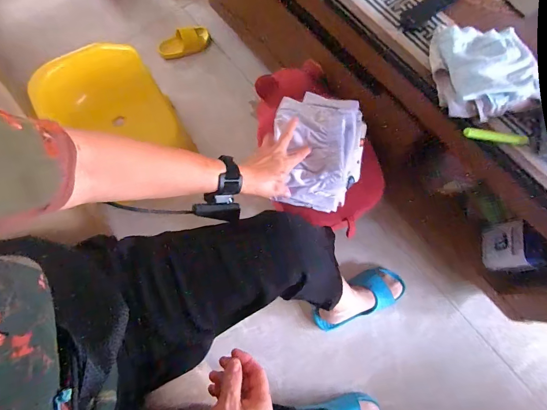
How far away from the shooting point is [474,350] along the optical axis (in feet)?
2.617

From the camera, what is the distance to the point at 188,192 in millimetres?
419

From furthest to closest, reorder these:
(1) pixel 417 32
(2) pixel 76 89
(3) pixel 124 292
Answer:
(2) pixel 76 89 > (1) pixel 417 32 > (3) pixel 124 292

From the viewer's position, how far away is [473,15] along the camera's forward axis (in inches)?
23.23

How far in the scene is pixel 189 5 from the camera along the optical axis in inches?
41.03

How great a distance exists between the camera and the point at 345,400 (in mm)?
727

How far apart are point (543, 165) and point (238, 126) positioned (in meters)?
0.783

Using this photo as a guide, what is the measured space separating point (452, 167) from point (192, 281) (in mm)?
602

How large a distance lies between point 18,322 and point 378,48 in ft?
2.057

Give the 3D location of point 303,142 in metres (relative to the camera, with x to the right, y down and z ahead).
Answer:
(0.057, -0.117, 0.572)

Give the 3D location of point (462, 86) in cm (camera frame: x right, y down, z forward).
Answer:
(28.0, -17.7, 45.2)

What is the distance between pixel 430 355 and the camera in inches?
31.74

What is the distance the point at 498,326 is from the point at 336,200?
0.608 meters

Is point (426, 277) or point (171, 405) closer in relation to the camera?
point (171, 405)

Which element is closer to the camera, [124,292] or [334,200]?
[124,292]

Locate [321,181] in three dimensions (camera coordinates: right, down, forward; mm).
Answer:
(87, -42, 552)

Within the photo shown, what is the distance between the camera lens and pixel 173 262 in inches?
16.33

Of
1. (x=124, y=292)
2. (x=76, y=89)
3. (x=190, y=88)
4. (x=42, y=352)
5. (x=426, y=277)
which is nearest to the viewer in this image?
(x=42, y=352)

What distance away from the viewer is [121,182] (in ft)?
1.181

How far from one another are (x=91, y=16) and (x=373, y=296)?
1.347 m

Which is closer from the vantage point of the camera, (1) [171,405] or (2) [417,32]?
(1) [171,405]

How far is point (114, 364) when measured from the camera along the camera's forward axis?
325mm

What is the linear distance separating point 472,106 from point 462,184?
0.271m
